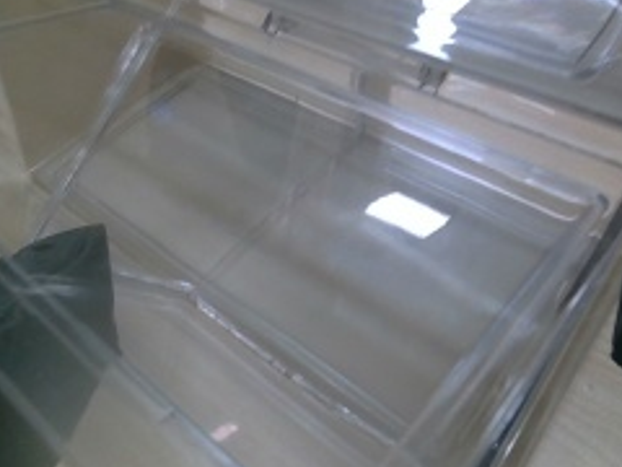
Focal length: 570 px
How far away does the spot at (333, 169) sit from the point where this was shot? Use m.
0.271 m.
What's the z-distance of the spot at (467, 312) from the camera? Use m.
0.217 m.
what is distance of the spot at (224, 143) to the camera
Use m.
0.293 m.
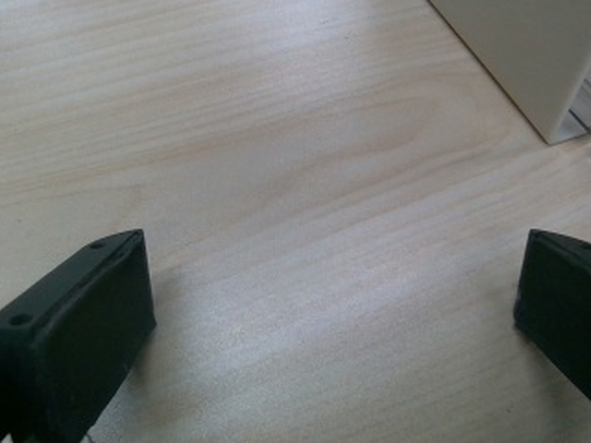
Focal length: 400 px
How far away does the spot at (349, 161) sit from the point where this was shot? Use m.
0.141 m.
What's the z-distance of the spot at (285, 93) from the camera? Use m.
0.158 m.
what is distance of the spot at (174, 61) to the camera
Use m.
0.167 m.
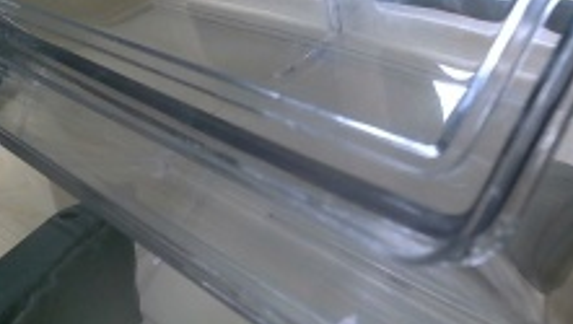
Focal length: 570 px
How far away does the spot at (1, 283) sit from the point where this was shot? Use m.
0.069 m.
What's the z-distance of the spot at (167, 281) from the camera? Use m.
0.324 m.
what is distance of the spot at (105, 250) to the camera
Use m.
0.082 m.
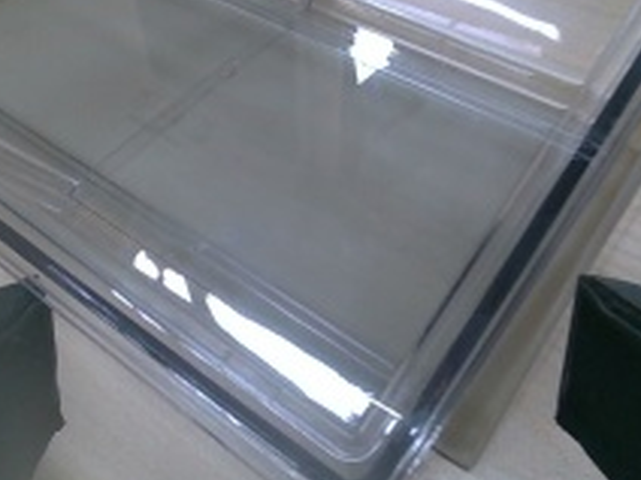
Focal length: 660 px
How far away does the spot at (436, 80) sit from the point where this was shot? Use m.
0.237 m.
What's the z-distance of the spot at (515, 101) from the camera? Use m.
0.231 m.
what is distance of the spot at (164, 445) to the camera
Use m.
0.154 m.
